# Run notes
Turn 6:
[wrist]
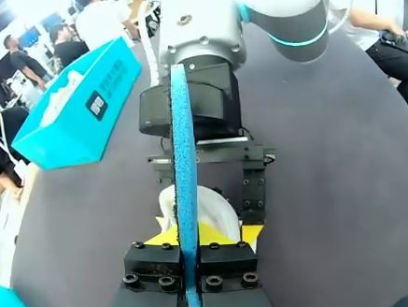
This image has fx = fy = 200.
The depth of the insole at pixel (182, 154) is 8.1cm.
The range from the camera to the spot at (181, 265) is 7.8cm.
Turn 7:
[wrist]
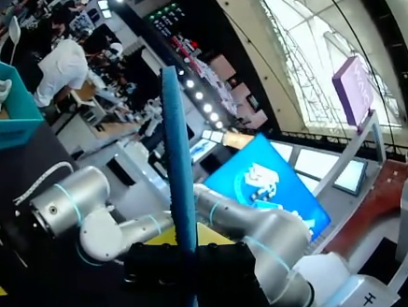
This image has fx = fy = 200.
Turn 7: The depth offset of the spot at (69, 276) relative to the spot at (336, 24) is -275.6cm.
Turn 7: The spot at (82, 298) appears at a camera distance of 35.1cm.
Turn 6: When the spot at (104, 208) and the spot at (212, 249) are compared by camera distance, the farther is the spot at (104, 208).
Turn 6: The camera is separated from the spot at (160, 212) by 27.5cm.
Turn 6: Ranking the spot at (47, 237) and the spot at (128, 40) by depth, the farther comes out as the spot at (128, 40).
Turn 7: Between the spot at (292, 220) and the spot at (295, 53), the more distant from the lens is the spot at (295, 53).
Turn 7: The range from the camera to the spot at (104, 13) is 529.0cm.
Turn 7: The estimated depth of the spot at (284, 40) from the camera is 494.8cm.
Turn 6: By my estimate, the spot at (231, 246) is 8.7cm from the camera.
